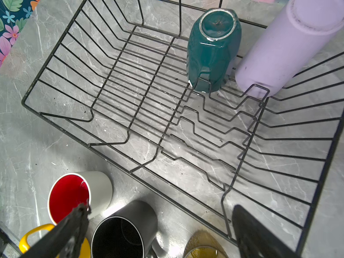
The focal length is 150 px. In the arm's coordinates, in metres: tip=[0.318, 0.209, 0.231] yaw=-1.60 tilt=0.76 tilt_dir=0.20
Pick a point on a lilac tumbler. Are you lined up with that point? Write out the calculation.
Lilac tumbler: pixel (289, 45)
Spot straight below the gripper: (179, 183)
Error right in the picture: about 0.150 m
Error up in the picture: about 0.162 m
Picture right, in the arm's axes = (cos(yaw), sin(yaw)) = (cos(-1.60), sin(-1.60)) = (-0.029, -1.000)
Picture up, in the arm's axes = (-sin(yaw), cos(yaw)) = (1.000, -0.029)
Move = error right * picture right + error up * picture up = 0.150 * (-0.029, -1.000) + 0.162 * (1.000, -0.029) = (0.158, -0.155) m
New position = tip + move = (0.318, 0.209) + (0.158, -0.155) = (0.476, 0.054) m
Length of the move = sqrt(0.158^2 + (-0.155)^2) = 0.221 m
Lined up (within 0.02 m)? 0.221 >= 0.02, so no
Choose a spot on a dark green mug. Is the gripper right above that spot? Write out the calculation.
Dark green mug: pixel (212, 52)
Spot straight below the gripper: (179, 183)
Error right in the picture: about 0.061 m
Error up in the picture: about 0.171 m
Picture right, in the arm's axes = (cos(yaw), sin(yaw)) = (cos(-1.60), sin(-1.60)) = (-0.029, -1.000)
Picture up, in the arm's axes = (-sin(yaw), cos(yaw)) = (1.000, -0.029)
Move = error right * picture right + error up * picture up = 0.061 * (-0.029, -1.000) + 0.171 * (1.000, -0.029) = (0.169, -0.066) m
New position = tip + move = (0.318, 0.209) + (0.169, -0.066) = (0.487, 0.143) m
Length of the move = sqrt(0.169^2 + (-0.066)^2) = 0.181 m
Lined up (within 0.02 m)? 0.181 >= 0.02, so no
